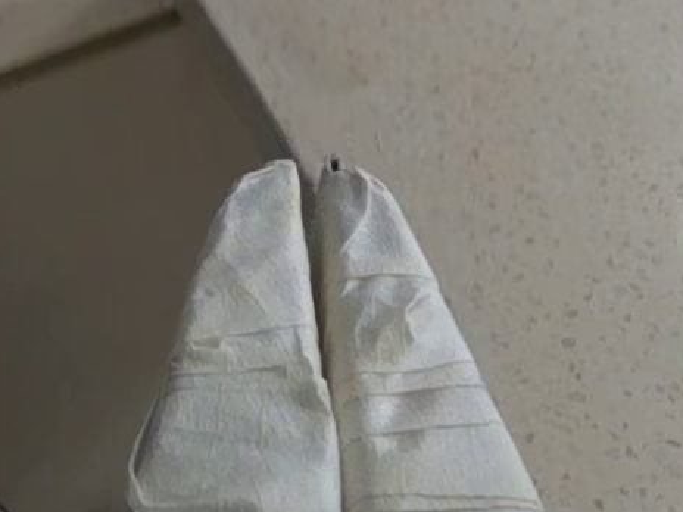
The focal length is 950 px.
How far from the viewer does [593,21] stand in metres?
0.39

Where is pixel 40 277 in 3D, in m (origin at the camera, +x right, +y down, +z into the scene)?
(-0.175, 0.012, 0.532)

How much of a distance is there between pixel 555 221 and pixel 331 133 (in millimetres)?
85

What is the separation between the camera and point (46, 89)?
1.364 ft

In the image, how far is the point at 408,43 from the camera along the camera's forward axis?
376 millimetres

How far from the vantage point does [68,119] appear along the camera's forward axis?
436 mm

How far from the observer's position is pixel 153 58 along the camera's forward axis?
428 mm

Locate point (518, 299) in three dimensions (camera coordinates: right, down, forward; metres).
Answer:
(0.057, 0.014, 0.327)

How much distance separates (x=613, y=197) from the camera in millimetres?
349

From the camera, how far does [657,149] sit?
36.0cm

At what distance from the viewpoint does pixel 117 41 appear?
0.41 meters

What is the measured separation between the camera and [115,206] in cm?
50.9

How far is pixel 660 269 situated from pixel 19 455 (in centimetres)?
54.7

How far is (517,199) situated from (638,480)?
0.10 m

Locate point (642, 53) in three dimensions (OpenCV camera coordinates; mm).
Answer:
(113, -78, 382)
